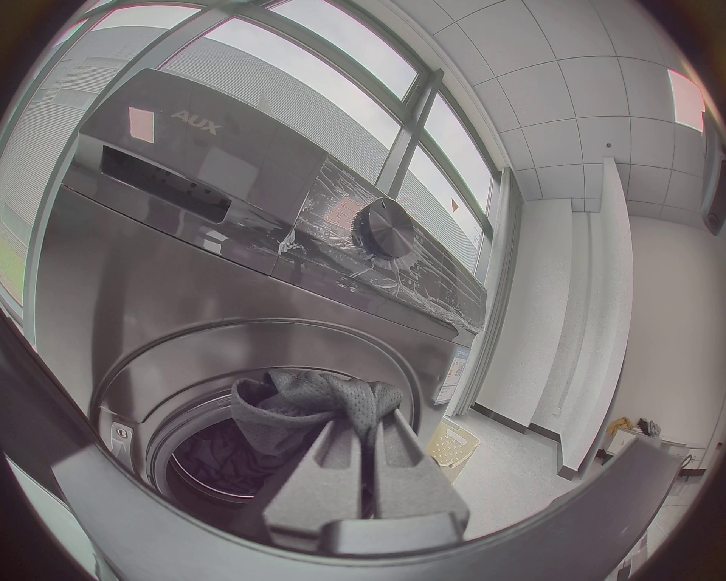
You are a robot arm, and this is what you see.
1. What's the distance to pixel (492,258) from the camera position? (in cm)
180.6
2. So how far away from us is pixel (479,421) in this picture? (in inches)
62.7
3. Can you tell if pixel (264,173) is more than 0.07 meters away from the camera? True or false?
true
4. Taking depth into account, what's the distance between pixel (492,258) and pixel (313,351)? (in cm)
217.6
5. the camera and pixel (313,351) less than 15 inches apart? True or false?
true
